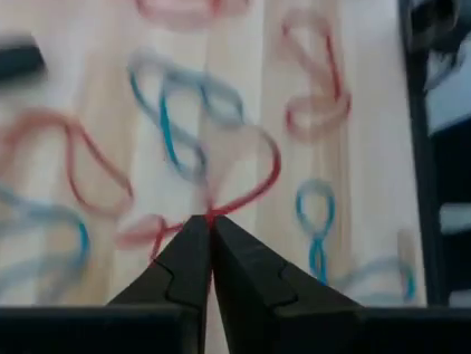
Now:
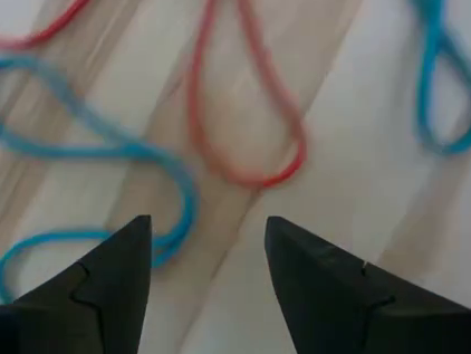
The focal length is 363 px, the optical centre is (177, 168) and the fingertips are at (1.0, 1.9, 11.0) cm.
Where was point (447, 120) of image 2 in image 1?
[188, 164]
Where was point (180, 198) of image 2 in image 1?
[78, 232]
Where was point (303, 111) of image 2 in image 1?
[126, 175]
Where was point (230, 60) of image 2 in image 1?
[86, 161]
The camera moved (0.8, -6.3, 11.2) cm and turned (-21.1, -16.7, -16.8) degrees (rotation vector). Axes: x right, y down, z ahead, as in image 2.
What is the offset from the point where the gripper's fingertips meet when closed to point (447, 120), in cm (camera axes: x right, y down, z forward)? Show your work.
Match in image 1: (188, 164)
Lens distortion: small
With the camera's turn undone = (188, 164) rotated by (21.1, 16.7, 16.8) degrees = (325, 41)
Shift in x = 325 - 447 = -122 px
Pixels from centre = 325 - 177 = 148 px
Depth = (focal length · move right - pixels from centre · move ahead) / shift = (363 · 0.8 - 148 · 11.2) / (-122) = (290.4 - 1657.6) / (-122) = -1367.2 / (-122) = 11.2 cm
Right of the camera ≈ 8.5 cm
Down from the camera ≈ -1.5 cm
Offset = (right, down, depth) - fingertips = (8.5, -1.5, 11.2) - (1.0, 1.9, 11.0) = (7.5, -3.4, 0.2) cm
Between the fingers? no
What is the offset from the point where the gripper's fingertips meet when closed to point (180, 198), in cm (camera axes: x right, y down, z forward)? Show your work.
Match in image 1: (78, 232)
Lens distortion: small
With the camera's turn undone = (78, 232) rotated by (21.1, 16.7, 16.8) degrees = (191, 82)
Shift in y = 82 - 198 = -116 px
Pixels from centre = 82 - 168 = -86 px
Depth = (focal length · move down - pixels from centre · move ahead) / shift = (363 · (-6.3) - (-86) · 11.2) / (-116) = (-2286.9 - (-963.2)) / (-116) = -1323.7 / (-116) = 11.4 cm
Right of the camera = (x - centre x) · depth / focal length = (180 - 177) · 11.4 / 363 = 0.1 cm
Down from the camera = (y - centre y) · depth / focal length = (198 - 168) · 11.4 / 363 = 0.9 cm
Offset = (right, down, depth) - fingertips = (0.1, 0.9, 11.4) - (1.0, 1.9, 11.0) = (-0.9, -1.0, 0.4) cm
Between the fingers? maybe
